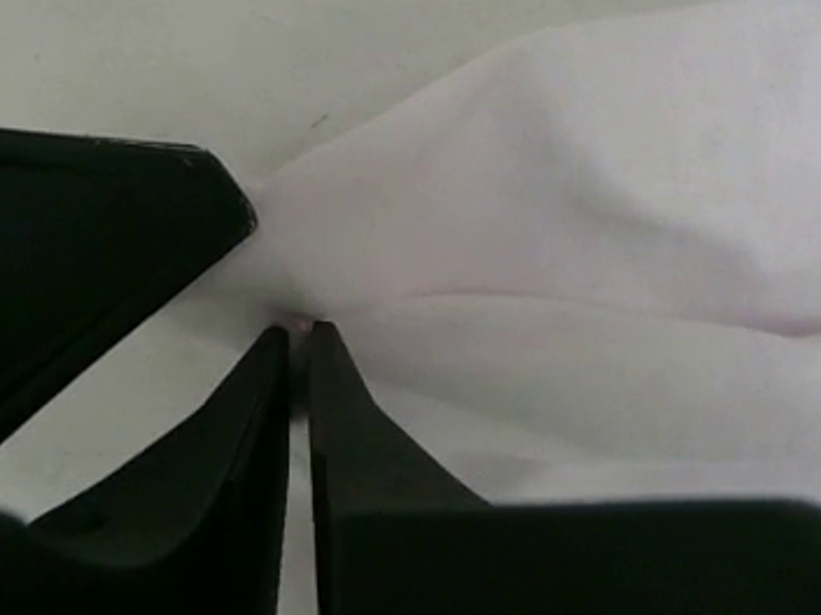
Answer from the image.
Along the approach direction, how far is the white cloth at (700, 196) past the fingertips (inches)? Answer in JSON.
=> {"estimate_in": 0.8}
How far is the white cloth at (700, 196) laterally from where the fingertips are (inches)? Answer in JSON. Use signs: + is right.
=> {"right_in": 2.7}
